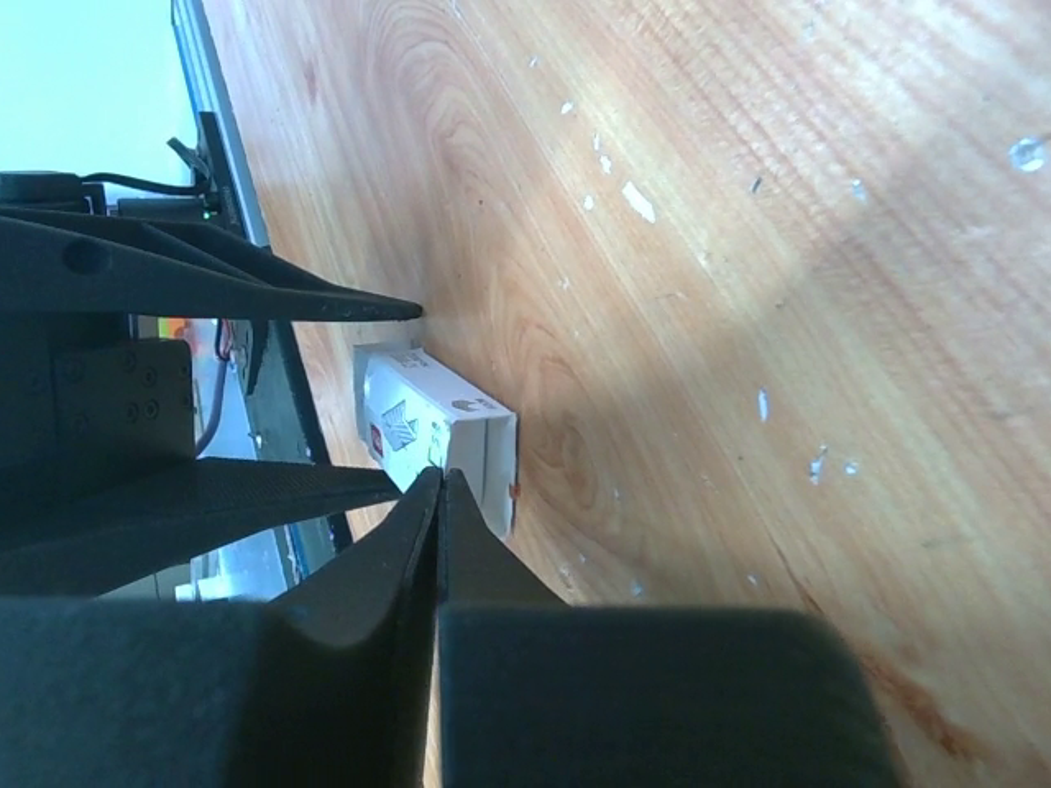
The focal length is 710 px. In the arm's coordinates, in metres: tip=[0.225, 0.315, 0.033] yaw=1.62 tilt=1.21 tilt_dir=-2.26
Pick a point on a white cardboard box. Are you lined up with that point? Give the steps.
White cardboard box: pixel (432, 422)
Going straight down, the gripper lands at: (512, 471)
Gap right in the image ~ -0.011 m
Gap up in the image ~ 0.011 m
Image right, in the arm's axes = (cos(yaw), sin(yaw)) = (cos(1.62), sin(1.62)) = (-0.049, 0.999)
Image up, in the arm's axes = (-sin(yaw), cos(yaw)) = (-0.999, -0.049)
Move = gap right * image right + gap up * image up = -0.011 * (-0.049, 0.999) + 0.011 * (-0.999, -0.049) = (-0.010, -0.012) m
Target = tip + move = (0.225, 0.315) + (-0.010, -0.012) = (0.215, 0.303) m
Length of the move = sqrt((-0.010)**2 + (-0.012)**2) = 0.016 m
Lined up (within 0.02 m)? 0.016 < 0.02, so yes
